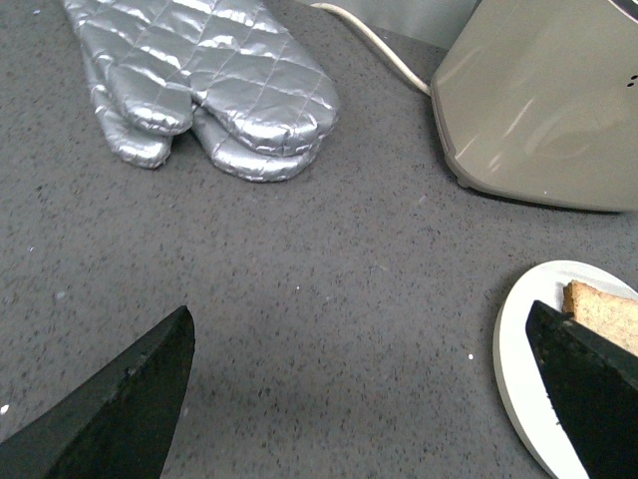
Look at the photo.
Suppose I mirror this picture across its vertical axis. Would the bread at (610,314) then appear on the left or right?
Left.

After spinning the image half a turn, is the plate at (548,274) on the left-hand side?
Yes.

